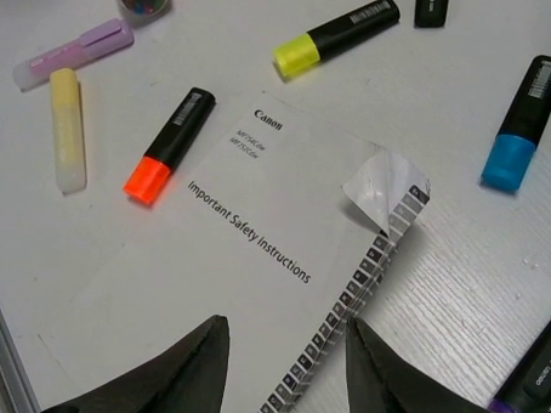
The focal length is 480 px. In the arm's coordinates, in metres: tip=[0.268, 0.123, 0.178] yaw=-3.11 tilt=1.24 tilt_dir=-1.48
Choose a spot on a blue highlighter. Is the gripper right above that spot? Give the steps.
Blue highlighter: pixel (526, 122)
Going straight down, the gripper lands at: (344, 389)
Offset right in the picture ~ 0.131 m
Offset up in the picture ~ 0.173 m
Picture right, in the arm's axes = (cos(yaw), sin(yaw)) = (cos(-3.11), sin(-3.11)) = (-1.000, -0.032)
Picture up, in the arm's axes = (-sin(yaw), cos(yaw)) = (0.032, -1.000)
Move = offset right * picture right + offset up * picture up = 0.131 * (-1.000, -0.032) + 0.173 * (0.032, -1.000) = (-0.125, -0.177) m
Goal = tip + move = (0.268, 0.123) + (-0.125, -0.177) = (0.143, -0.054) m
Distance to move = sqrt((-0.125)**2 + (-0.177)**2) = 0.217 m
Lined up (within 0.02 m)? 0.217 >= 0.02, so no
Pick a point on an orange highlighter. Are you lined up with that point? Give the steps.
Orange highlighter: pixel (158, 164)
Going straight down, the gripper lands at: (344, 389)
Offset right in the picture ~ -0.140 m
Offset up in the picture ~ 0.172 m
Picture right, in the arm's axes = (cos(yaw), sin(yaw)) = (cos(-3.11), sin(-3.11)) = (-1.000, -0.032)
Picture up, in the arm's axes = (-sin(yaw), cos(yaw)) = (0.032, -1.000)
Move = offset right * picture right + offset up * picture up = -0.140 * (-1.000, -0.032) + 0.172 * (0.032, -1.000) = (0.146, -0.168) m
Goal = tip + move = (0.268, 0.123) + (0.146, -0.168) = (0.414, -0.045) m
Distance to move = sqrt(0.146**2 + (-0.168)**2) = 0.223 m
Lined up (within 0.02 m)? 0.223 >= 0.02, so no
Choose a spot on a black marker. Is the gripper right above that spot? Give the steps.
Black marker: pixel (539, 378)
Going straight down, the gripper lands at: (344, 389)
Offset right in the picture ~ 0.114 m
Offset up in the picture ~ 0.002 m
Picture right, in the arm's axes = (cos(yaw), sin(yaw)) = (cos(-3.11), sin(-3.11)) = (-1.000, -0.032)
Picture up, in the arm's axes = (-sin(yaw), cos(yaw)) = (0.032, -1.000)
Move = offset right * picture right + offset up * picture up = 0.114 * (-1.000, -0.032) + 0.002 * (0.032, -1.000) = (-0.114, -0.006) m
Goal = tip + move = (0.268, 0.123) + (-0.114, -0.006) = (0.154, 0.117) m
Distance to move = sqrt((-0.114)**2 + (-0.006)**2) = 0.114 m
Lined up (within 0.02 m)? 0.114 >= 0.02, so no
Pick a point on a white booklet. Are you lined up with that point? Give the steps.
White booklet: pixel (259, 241)
Going straight down, the gripper lands at: (344, 389)
Offset right in the picture ~ -0.056 m
Offset up in the picture ~ 0.103 m
Picture right, in the arm's axes = (cos(yaw), sin(yaw)) = (cos(-3.11), sin(-3.11)) = (-1.000, -0.032)
Picture up, in the arm's axes = (-sin(yaw), cos(yaw)) = (0.032, -1.000)
Move = offset right * picture right + offset up * picture up = -0.056 * (-1.000, -0.032) + 0.103 * (0.032, -1.000) = (0.059, -0.101) m
Goal = tip + move = (0.268, 0.123) + (0.059, -0.101) = (0.327, 0.022) m
Distance to move = sqrt(0.059**2 + (-0.101)**2) = 0.117 m
Lined up (within 0.02 m)? 0.117 >= 0.02, so no
